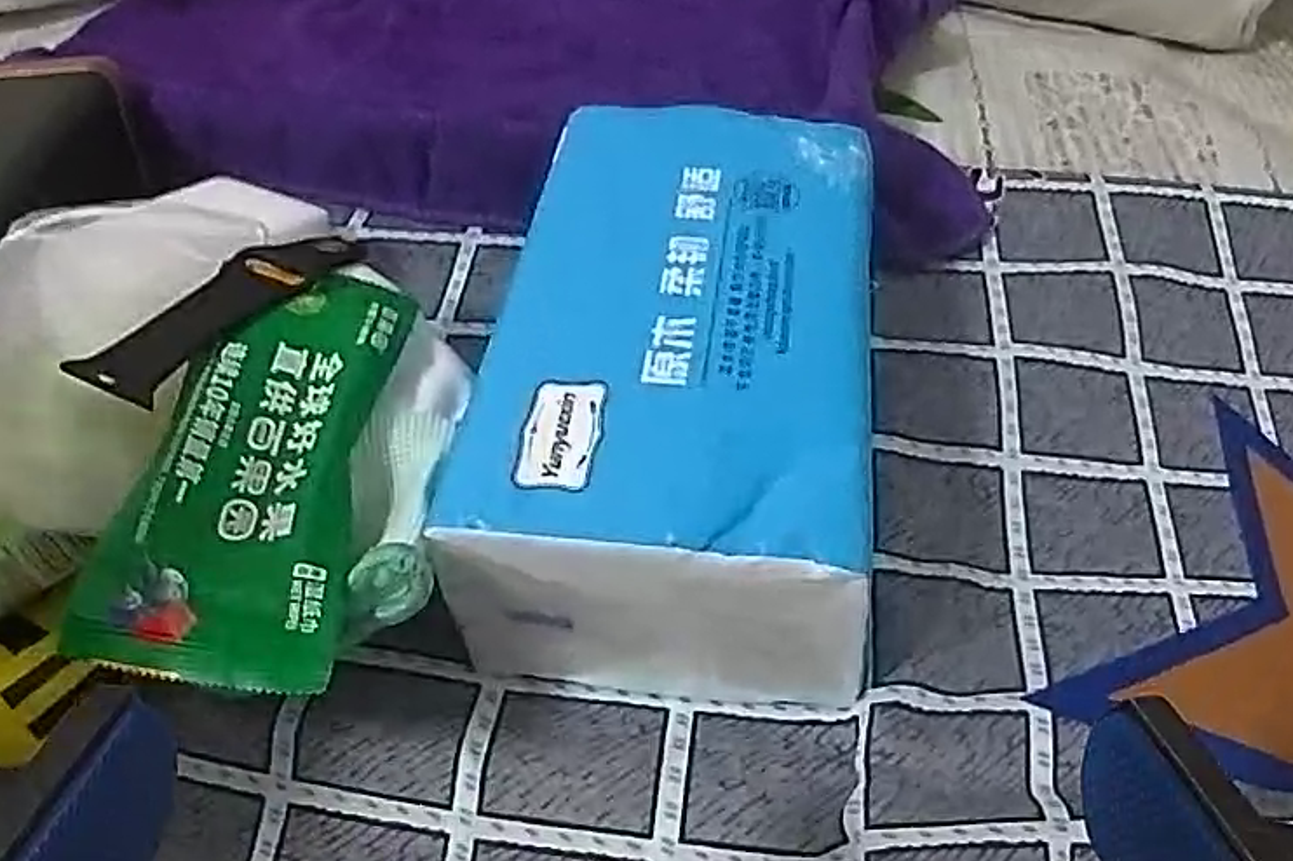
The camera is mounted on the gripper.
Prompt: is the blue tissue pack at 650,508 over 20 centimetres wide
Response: Nope

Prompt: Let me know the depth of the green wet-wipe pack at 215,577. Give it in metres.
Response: 0.199 metres

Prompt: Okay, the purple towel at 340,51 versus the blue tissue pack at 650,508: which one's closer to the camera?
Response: The blue tissue pack

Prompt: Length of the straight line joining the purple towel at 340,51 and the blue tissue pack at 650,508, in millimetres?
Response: 323 millimetres

